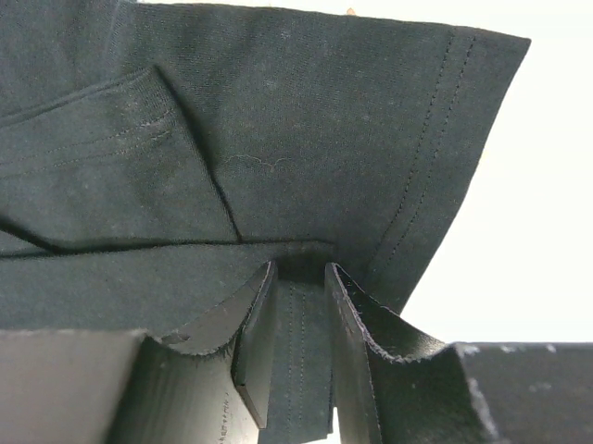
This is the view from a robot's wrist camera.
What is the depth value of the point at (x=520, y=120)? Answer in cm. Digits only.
11.2
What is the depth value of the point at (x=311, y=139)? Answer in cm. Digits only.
12.6
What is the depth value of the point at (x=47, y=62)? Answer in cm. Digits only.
13.1
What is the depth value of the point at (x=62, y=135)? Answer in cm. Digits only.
14.0
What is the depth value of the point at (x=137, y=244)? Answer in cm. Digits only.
15.7
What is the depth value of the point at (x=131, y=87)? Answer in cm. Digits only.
12.6
